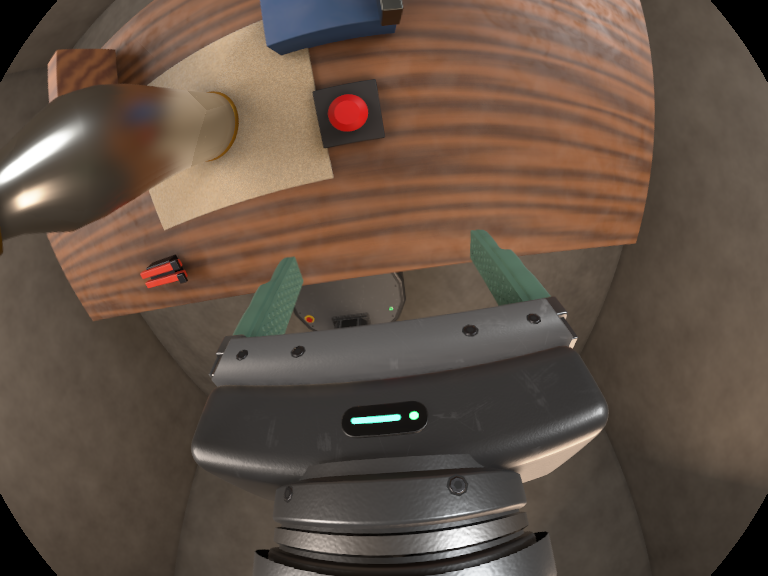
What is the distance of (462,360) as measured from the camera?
63 millimetres

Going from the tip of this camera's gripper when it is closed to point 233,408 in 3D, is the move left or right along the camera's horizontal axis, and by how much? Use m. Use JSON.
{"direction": "left", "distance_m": 0.040}

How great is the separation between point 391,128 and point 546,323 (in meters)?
0.348

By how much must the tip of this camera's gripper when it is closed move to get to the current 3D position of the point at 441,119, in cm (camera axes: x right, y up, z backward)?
(8.2, 21.9, -15.0)

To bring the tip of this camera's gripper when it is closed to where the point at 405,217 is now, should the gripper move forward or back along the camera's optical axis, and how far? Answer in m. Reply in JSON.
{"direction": "forward", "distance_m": 0.238}

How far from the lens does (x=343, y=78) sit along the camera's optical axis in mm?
275

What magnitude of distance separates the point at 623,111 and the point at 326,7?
0.525 m

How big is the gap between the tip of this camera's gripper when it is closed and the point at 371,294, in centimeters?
100.6

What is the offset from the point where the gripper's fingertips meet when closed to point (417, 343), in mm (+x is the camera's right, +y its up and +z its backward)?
(9, -35, 92)

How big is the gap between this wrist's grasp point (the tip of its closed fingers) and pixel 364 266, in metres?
0.290

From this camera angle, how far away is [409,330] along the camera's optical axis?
0.075 m

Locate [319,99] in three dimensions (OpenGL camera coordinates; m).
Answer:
(-0.085, 0.249, -0.278)

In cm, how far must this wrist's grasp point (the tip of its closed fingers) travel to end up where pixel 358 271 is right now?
29.6

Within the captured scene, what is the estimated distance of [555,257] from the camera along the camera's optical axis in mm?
1360

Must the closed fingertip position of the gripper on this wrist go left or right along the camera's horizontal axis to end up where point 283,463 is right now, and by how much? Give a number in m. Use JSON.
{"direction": "left", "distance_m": 0.021}

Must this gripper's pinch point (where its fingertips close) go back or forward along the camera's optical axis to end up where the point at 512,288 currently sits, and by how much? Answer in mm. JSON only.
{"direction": "back", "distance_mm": 59}

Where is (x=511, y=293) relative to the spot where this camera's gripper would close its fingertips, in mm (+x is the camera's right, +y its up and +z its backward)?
(56, -23, 57)

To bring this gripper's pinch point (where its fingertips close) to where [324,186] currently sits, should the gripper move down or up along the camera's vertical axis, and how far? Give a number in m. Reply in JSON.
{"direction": "up", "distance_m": 0.132}

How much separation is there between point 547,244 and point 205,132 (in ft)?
1.887

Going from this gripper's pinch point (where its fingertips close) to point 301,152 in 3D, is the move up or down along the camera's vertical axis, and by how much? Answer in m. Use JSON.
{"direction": "up", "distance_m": 0.175}
